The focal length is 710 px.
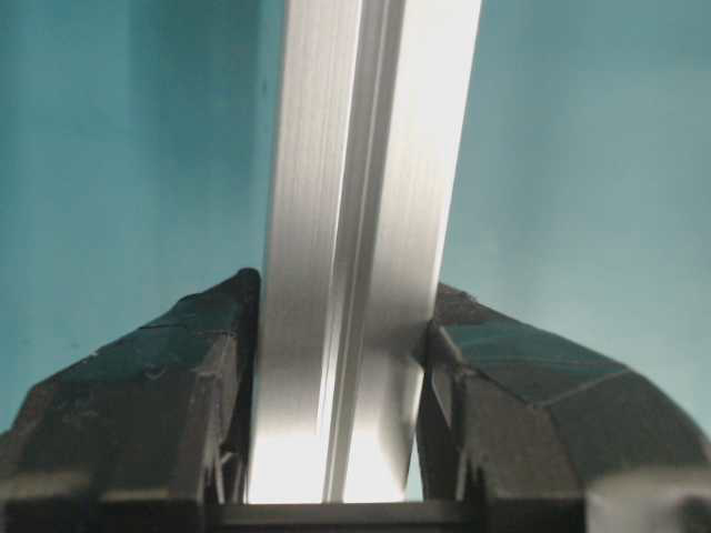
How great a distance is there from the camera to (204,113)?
0.255 metres

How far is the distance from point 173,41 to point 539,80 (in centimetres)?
13.2

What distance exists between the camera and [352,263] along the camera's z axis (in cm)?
12.0

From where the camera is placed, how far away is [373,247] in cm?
11.4

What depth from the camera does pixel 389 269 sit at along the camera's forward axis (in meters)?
0.115

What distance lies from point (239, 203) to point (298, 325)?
157mm

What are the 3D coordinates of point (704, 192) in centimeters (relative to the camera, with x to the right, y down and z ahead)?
(14.2, -2.7, 27.4)

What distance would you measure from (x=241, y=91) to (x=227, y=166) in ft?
0.092

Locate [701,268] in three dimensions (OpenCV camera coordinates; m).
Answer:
(0.145, 0.002, 0.284)

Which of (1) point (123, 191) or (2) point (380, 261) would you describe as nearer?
(2) point (380, 261)

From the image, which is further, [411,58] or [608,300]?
[608,300]

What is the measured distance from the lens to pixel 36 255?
10.93 inches

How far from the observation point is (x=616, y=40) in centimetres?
25.6

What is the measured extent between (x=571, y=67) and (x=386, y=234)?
0.582 ft

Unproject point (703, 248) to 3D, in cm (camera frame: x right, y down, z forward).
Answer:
(14.5, -0.6, 28.1)

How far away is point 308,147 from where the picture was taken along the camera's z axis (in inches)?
4.33

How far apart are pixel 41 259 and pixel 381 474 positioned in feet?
0.662

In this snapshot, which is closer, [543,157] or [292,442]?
[292,442]

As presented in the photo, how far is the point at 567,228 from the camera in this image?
0.279m

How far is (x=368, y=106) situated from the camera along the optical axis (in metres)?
0.112
